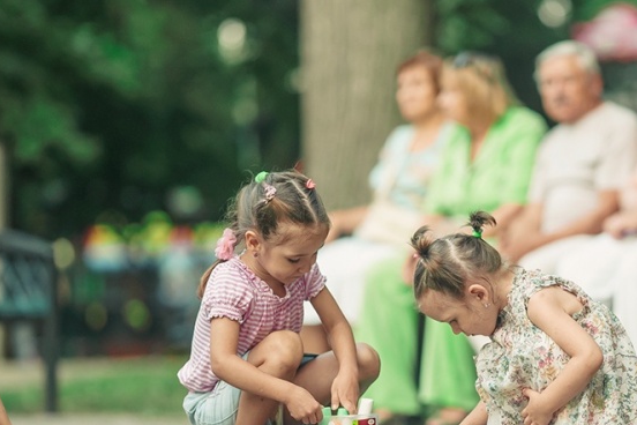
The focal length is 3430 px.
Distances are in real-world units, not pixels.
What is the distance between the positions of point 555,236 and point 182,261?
53.1 m

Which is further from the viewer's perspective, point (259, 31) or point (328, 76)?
point (259, 31)

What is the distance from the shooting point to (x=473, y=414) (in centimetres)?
1148

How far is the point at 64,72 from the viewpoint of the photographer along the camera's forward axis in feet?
132

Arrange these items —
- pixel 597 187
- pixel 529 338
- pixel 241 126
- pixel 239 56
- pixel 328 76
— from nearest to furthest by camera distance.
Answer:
pixel 529 338, pixel 597 187, pixel 328 76, pixel 239 56, pixel 241 126

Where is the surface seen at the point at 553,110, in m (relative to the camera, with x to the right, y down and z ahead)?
(1.22, -0.53, 17.85)

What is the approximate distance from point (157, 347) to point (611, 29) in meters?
13.8

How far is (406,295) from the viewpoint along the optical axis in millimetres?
17787

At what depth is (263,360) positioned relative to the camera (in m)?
11.9

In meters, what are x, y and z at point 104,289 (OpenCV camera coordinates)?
(-4.01, 1.44, 64.30)

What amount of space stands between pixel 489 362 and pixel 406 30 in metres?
10.6

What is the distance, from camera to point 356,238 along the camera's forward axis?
1909 cm

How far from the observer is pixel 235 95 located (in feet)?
175

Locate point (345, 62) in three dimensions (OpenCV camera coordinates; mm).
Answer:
(176, -969, 22222)

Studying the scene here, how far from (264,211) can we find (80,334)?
145 feet

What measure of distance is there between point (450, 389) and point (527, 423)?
5.46m

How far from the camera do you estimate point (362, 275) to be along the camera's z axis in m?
18.0

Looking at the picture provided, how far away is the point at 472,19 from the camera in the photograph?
49.1 metres

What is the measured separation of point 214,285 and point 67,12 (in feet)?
91.6

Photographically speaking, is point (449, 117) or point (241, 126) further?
point (241, 126)

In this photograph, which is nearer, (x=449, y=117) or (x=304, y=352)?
(x=304, y=352)

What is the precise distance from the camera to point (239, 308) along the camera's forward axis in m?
11.9

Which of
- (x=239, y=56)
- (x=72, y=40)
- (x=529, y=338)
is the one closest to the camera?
(x=529, y=338)
